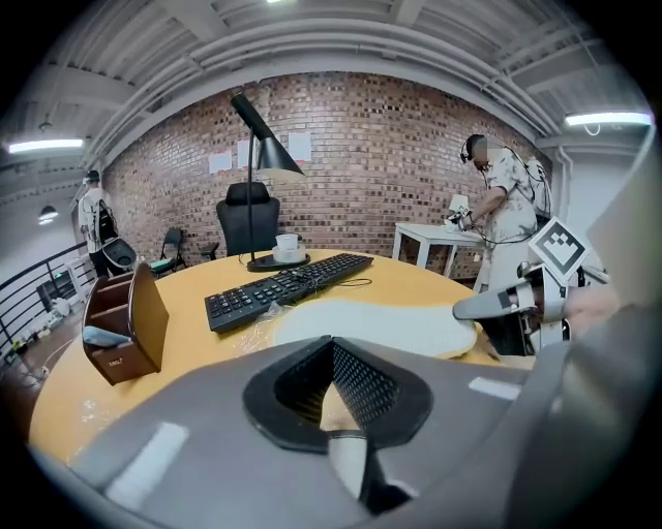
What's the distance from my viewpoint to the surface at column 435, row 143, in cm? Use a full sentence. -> The estimated depth of the surface at column 435, row 143 from the camera is 124 cm.
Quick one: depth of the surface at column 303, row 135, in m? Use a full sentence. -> The z-distance from the camera to the surface at column 303, row 135 is 1.27 m.
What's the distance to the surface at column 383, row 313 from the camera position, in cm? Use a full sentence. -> The range from the camera to the surface at column 383, row 313 is 23 cm.
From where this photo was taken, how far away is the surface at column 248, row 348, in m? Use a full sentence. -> The surface at column 248, row 348 sits 0.20 m from the camera.
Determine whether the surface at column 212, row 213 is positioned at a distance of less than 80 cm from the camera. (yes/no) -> No.
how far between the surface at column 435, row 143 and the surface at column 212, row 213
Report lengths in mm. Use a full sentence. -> In the real scene, the surface at column 435, row 143 and the surface at column 212, row 213 are separated by 2632 mm, point to point.
